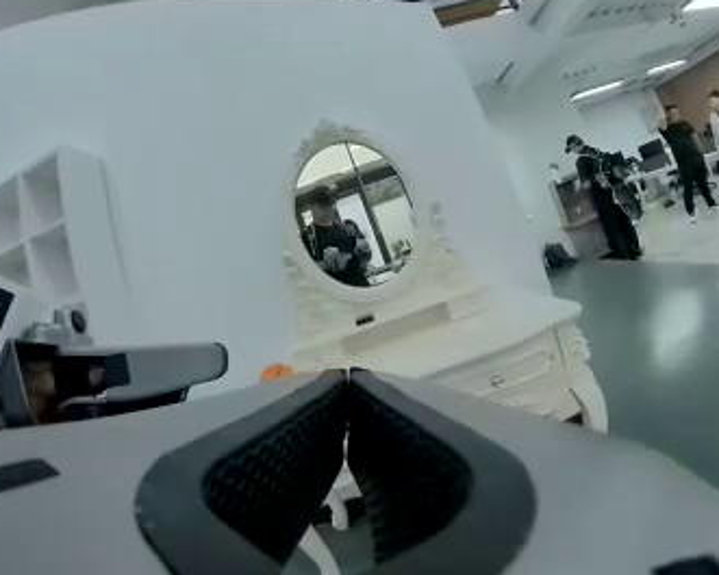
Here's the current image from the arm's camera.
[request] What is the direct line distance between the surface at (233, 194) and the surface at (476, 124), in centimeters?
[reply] 101.8 centimetres
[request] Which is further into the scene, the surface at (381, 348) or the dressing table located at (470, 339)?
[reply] the surface at (381, 348)
